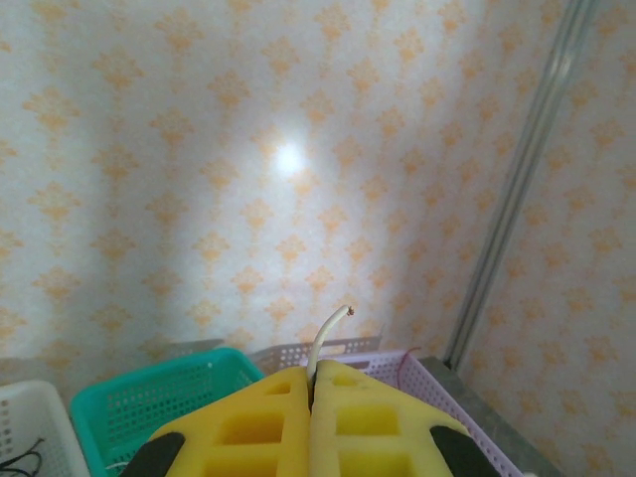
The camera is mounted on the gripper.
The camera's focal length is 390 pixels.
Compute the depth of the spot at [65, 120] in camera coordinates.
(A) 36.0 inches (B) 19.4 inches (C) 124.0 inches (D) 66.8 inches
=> (B) 19.4 inches
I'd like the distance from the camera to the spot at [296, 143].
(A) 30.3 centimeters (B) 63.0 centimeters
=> (B) 63.0 centimeters
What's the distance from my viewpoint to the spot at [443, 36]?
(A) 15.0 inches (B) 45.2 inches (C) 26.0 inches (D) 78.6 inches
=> (C) 26.0 inches
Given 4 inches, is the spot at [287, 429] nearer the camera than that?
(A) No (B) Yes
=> (B) Yes
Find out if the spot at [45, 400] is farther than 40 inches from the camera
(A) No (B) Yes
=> (A) No
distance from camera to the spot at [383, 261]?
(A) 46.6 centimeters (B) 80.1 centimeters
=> (B) 80.1 centimeters
